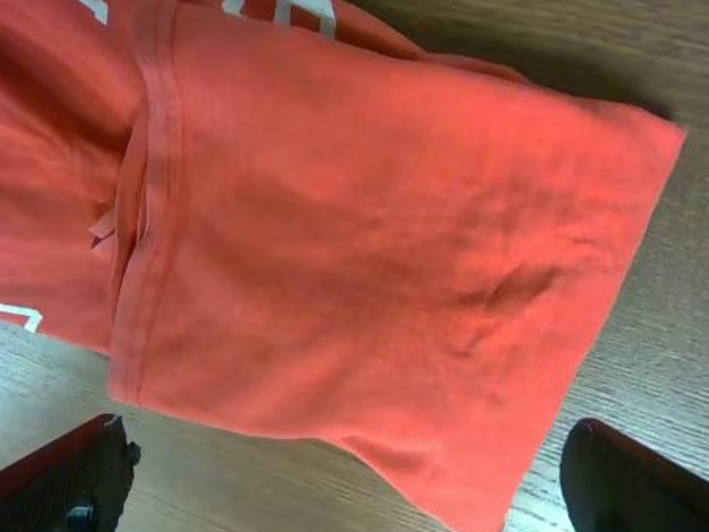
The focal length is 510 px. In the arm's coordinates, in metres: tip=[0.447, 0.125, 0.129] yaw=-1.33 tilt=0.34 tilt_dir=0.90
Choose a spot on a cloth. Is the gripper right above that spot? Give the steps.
Cloth: at (296, 210)
Where the gripper would land: (410, 291)
Offset right in the picture: about -0.047 m
Offset up in the picture: about 0.033 m
Picture right, in the arm's axes = (cos(yaw), sin(yaw)) = (cos(-1.33), sin(-1.33)) = (0.238, -0.971)
Picture up, in the arm's axes = (-sin(yaw), cos(yaw)) = (0.971, 0.238)
Move = offset right * picture right + offset up * picture up = -0.047 * (0.238, -0.971) + 0.033 * (0.971, 0.238) = (0.021, 0.053) m
New position = tip + move = (0.447, 0.125) + (0.021, 0.053) = (0.468, 0.178) m
Distance to move = sqrt(0.021^2 + 0.053^2) = 0.057 m
Lined up (within 0.02 m)? 0.057 >= 0.02, so no
